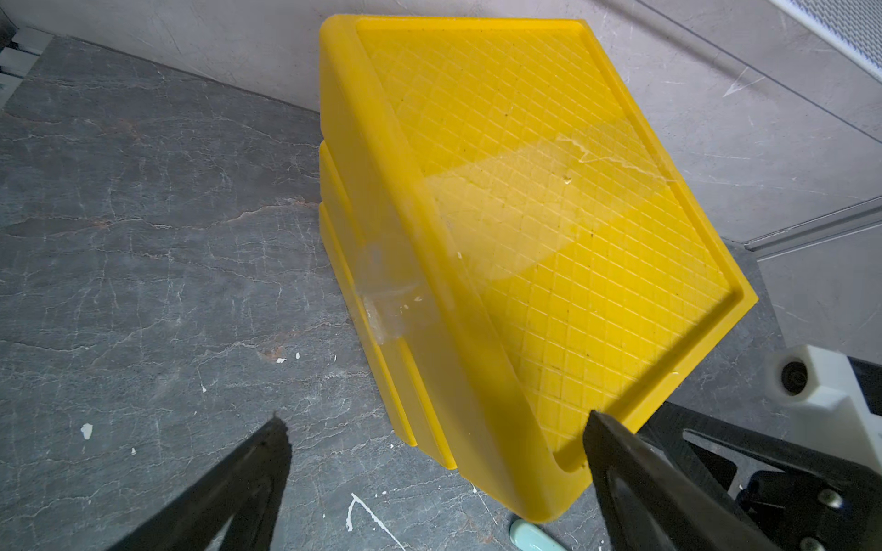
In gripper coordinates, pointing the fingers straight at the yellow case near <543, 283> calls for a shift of 1.7 inches right and 0.9 inches up.
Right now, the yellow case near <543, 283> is 2.8 inches from the gripper tips.
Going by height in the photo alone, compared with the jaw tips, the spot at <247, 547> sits lower.
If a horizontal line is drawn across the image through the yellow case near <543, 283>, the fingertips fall below it.
